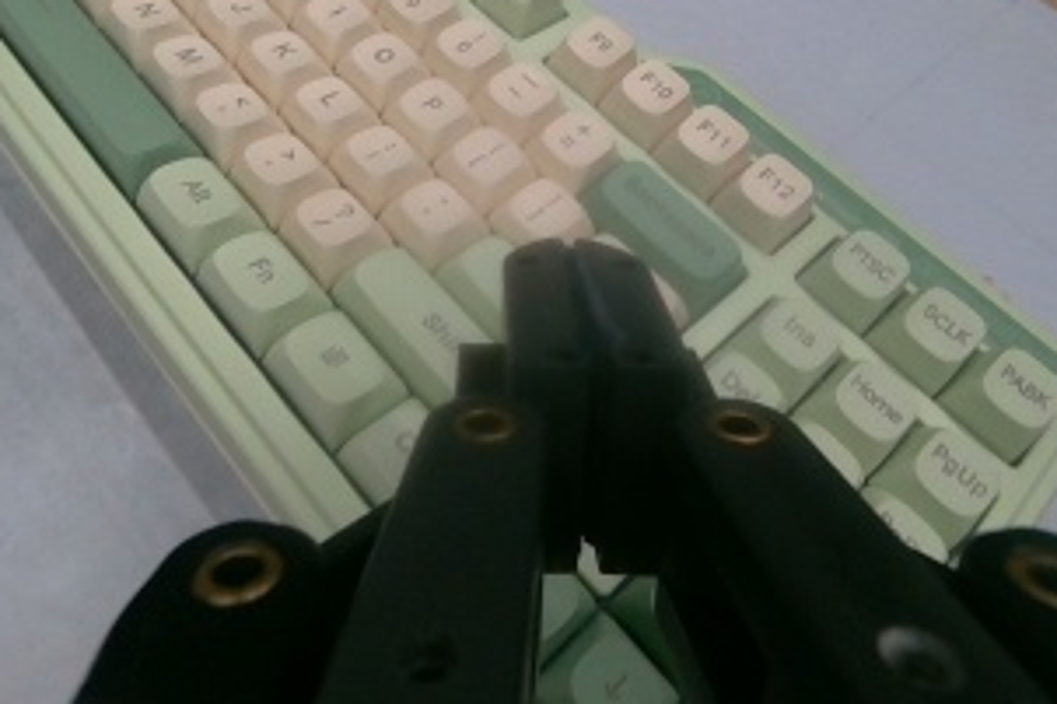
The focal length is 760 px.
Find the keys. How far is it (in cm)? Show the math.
Pixel: (344, 127)
Endpoints: (304, 85), (348, 136)
Apparent size = √((348 - 304)² + (136 - 85)²) = 67 px
Physical size ≈ 1.6 cm
Depth = focal length · physical size / apparent size = 760 · 1.6 / 67 = 18.1 cm
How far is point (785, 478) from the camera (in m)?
0.07
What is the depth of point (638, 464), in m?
0.08
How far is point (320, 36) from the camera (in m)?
0.19
